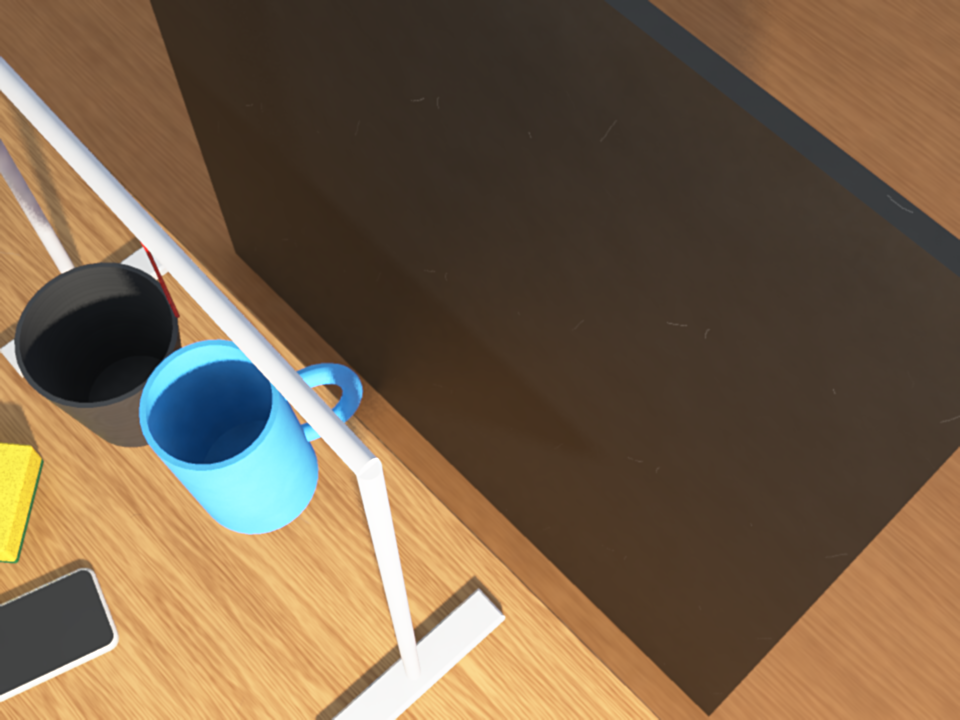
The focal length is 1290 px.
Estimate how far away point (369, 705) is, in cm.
95.7
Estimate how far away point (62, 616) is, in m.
0.989
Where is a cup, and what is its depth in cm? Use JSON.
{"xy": [97, 345], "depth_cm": 79.5}
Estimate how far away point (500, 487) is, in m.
1.787
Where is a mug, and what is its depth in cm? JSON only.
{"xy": [223, 420], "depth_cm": 69.1}
